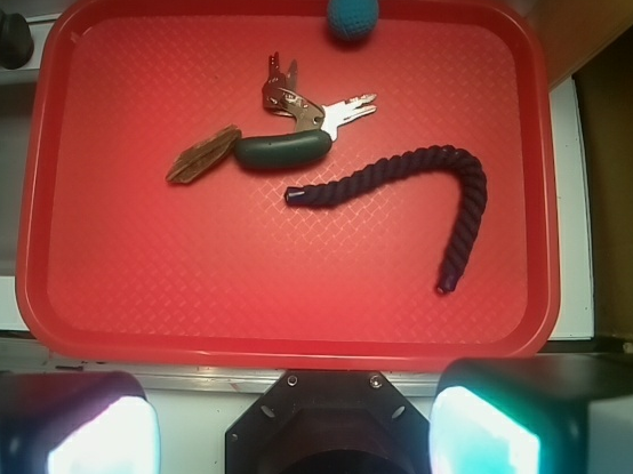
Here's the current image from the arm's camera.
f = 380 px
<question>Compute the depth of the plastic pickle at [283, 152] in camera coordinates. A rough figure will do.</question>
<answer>It's 0.28 meters away.</answer>
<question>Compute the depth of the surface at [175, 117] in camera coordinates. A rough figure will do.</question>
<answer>It's 0.30 meters away.</answer>
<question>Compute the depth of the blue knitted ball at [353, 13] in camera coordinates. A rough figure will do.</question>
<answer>It's 0.30 meters away.</answer>
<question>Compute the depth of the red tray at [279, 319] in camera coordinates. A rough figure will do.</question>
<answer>It's 0.28 meters away.</answer>
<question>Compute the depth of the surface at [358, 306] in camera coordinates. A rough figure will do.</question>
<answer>It's 0.29 meters away.</answer>
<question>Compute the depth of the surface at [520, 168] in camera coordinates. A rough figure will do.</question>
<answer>It's 0.32 meters away.</answer>
